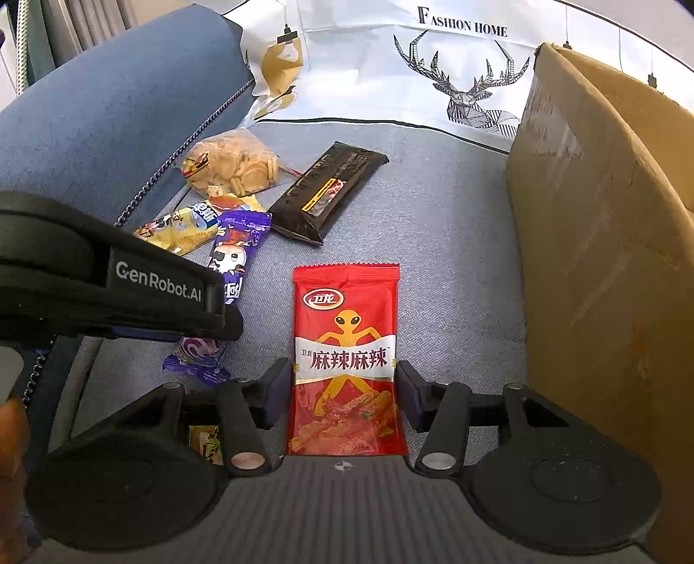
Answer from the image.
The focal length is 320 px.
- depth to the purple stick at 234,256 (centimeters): 18.7
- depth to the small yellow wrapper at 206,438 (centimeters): 13.2
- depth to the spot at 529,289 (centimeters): 17.9
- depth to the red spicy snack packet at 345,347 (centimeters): 14.8
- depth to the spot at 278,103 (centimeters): 33.9
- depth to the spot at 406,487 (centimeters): 5.0
